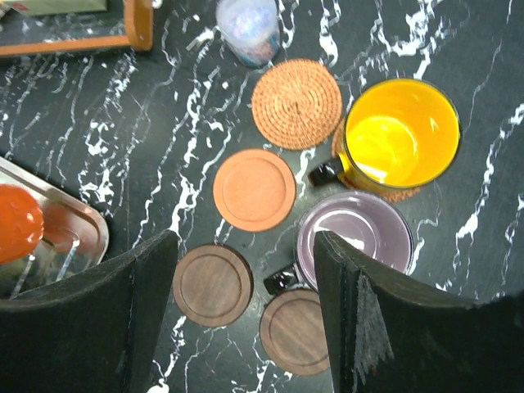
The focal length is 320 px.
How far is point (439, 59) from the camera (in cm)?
33.3
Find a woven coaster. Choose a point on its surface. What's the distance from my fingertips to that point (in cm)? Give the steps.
Where the fingertips would meet: at (245, 235), depth ≈ 14.9 cm
Woven coaster: at (297, 97), depth ≈ 34.7 cm
Ahead = object depth - fingertip depth = 34.7 - 14.9 = 19.8 cm
Right of the fingertips ≈ 4.6 cm
Down from the fingertips ≈ -12.6 cm
Straight-line distance = √(ahead² + right² + down²) = √(19.8² + 4.6² + (-12.6)²) = 23.9 cm
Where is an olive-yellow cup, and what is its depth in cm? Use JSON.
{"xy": [399, 143], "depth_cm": 32.1}
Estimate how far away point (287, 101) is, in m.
0.348
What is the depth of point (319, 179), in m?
0.267
